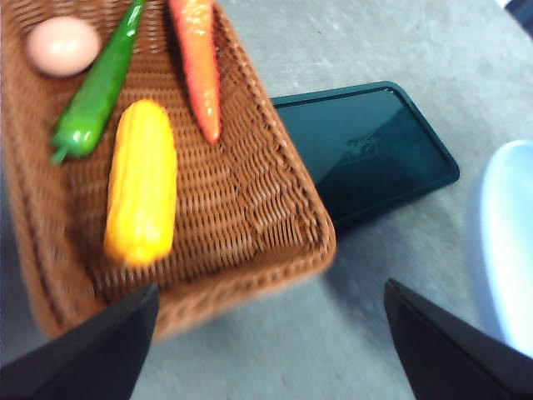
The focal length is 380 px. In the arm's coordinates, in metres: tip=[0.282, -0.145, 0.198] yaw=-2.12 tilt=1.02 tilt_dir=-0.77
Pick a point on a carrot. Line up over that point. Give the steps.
Carrot: at (191, 14)
Spot straight below the gripper: (190, 389)
Offset right in the image ≈ -0.048 m
Offset up in the image ≈ 0.285 m
Image right, in the arm's axes = (cos(yaw), sin(yaw)) = (cos(-2.12), sin(-2.12)) = (-0.522, -0.853)
Image up, in the arm's axes = (-sin(yaw), cos(yaw)) = (0.853, -0.522)
Move = offset right × image right + offset up × image up = -0.048 × (-0.522, -0.853) + 0.285 × (0.853, -0.522) = (0.268, -0.108) m
Target = tip + move = (0.282, -0.145) + (0.268, -0.108) = (0.550, -0.253) m
Length of the move = √(0.268² + (-0.108)²) = 0.289 m
Lined up already (within 0.02 m)? 0.289 ≥ 0.02, so no
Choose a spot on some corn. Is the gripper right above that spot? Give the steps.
Corn: at (141, 193)
Spot straight below the gripper: (190, 389)
Offset right in the image ≈ -0.056 m
Offset up in the image ≈ 0.104 m
Image right, in the arm's axes = (cos(yaw), sin(yaw)) = (cos(-2.12), sin(-2.12)) = (-0.522, -0.853)
Image up, in the arm's axes = (-sin(yaw), cos(yaw)) = (0.853, -0.522)
Move = offset right × image right + offset up × image up = -0.056 × (-0.522, -0.853) + 0.104 × (0.853, -0.522) = (0.118, -0.007) m
Target = tip + move = (0.282, -0.145) + (0.118, -0.007) = (0.400, -0.152) m
Length of the move = √(0.118² + (-0.007)²) = 0.118 m
Lined up (within 0.02 m)? 0.118 ≥ 0.02, so no
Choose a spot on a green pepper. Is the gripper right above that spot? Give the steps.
Green pepper: at (82, 122)
Spot straight below the gripper: (190, 389)
Offset right in the image ≈ -0.108 m
Offset up in the image ≈ 0.161 m
Image right, in the arm's axes = (cos(yaw), sin(yaw)) = (cos(-2.12), sin(-2.12)) = (-0.522, -0.853)
Image up, in the arm's axes = (-sin(yaw), cos(yaw)) = (0.853, -0.522)
Move = offset right × image right + offset up × image up = -0.108 × (-0.522, -0.853) + 0.161 × (0.853, -0.522) = (0.194, 0.008) m
Target = tip + move = (0.282, -0.145) + (0.194, 0.008) = (0.476, -0.137) m
Length of the move = √(0.194² + 0.008²) = 0.194 m
Lined up (within 0.02 m)? 0.194 ≥ 0.02, so no
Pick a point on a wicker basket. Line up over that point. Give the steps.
Wicker basket: at (254, 232)
Spot straight below the gripper: (190, 389)
Offset right in the image ≈ 0.037 m
Offset up in the image ≈ 0.118 m
Image right, in the arm's axes = (cos(yaw), sin(yaw)) = (cos(-2.12), sin(-2.12)) = (-0.522, -0.853)
Image up, in the arm's axes = (-sin(yaw), cos(yaw)) = (0.853, -0.522)
Move = offset right × image right + offset up × image up = 0.037 × (-0.522, -0.853) + 0.118 × (0.853, -0.522) = (0.081, -0.093) m
Target = tip + move = (0.282, -0.145) + (0.081, -0.093) = (0.363, -0.238) m
Length of the move = √(0.081² + (-0.093)²) = 0.123 m
Lined up already (within 0.02 m)? 0.123 ≥ 0.02, so no
